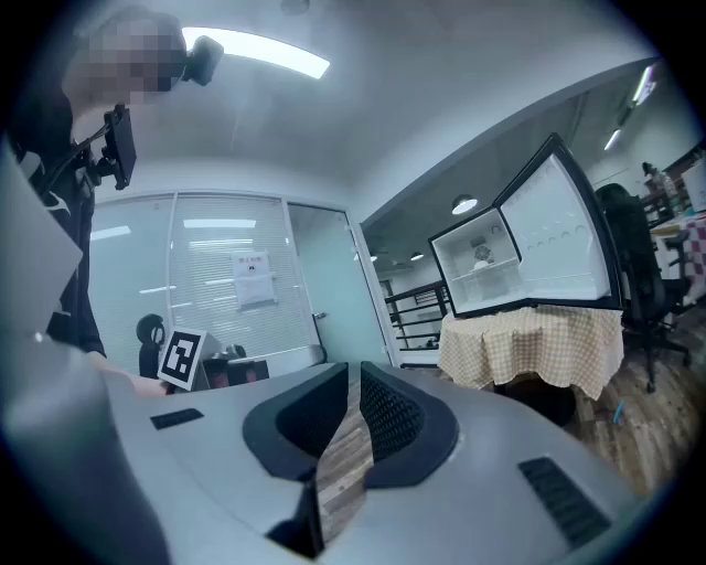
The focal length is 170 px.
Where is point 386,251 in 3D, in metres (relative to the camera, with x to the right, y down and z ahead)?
(0.916, -0.848, 4.431)

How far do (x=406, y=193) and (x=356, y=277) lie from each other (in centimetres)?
124.4

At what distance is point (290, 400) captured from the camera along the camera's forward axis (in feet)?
0.204

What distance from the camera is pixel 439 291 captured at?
1.755 metres

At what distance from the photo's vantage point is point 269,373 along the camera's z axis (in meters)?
0.161

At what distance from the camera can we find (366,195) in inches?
88.58

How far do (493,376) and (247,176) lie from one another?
2.582 m

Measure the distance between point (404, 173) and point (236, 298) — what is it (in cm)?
220.8

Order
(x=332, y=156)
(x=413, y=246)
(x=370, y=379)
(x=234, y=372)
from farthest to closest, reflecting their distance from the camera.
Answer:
(x=413, y=246) > (x=332, y=156) > (x=234, y=372) > (x=370, y=379)

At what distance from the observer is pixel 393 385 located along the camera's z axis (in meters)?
0.074

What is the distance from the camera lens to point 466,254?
0.906m

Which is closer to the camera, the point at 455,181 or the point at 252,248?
the point at 252,248

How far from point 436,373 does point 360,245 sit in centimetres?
186.2

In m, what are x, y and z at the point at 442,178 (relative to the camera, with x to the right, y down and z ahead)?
(1.705, -1.973, 2.643)

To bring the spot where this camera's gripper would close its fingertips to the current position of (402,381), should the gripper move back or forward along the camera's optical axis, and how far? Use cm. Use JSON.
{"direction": "back", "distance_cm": 2.9}

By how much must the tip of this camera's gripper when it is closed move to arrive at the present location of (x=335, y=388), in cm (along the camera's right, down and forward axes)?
(-0.3, 1.1, -1.6)

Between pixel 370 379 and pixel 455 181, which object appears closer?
pixel 370 379

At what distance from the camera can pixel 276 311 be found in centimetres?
139.1

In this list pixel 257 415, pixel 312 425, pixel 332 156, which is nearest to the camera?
pixel 257 415

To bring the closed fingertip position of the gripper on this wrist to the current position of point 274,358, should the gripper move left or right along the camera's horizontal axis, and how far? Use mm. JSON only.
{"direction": "left", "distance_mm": 82}

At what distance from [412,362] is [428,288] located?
3.203ft

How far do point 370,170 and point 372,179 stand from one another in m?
0.156

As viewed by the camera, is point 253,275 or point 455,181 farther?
point 455,181

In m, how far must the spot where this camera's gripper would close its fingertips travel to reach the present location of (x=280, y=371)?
0.105

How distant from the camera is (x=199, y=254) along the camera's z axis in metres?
1.123

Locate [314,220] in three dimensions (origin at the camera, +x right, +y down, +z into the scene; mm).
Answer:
(-477, -784, 2007)

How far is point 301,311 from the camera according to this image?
1.524 metres
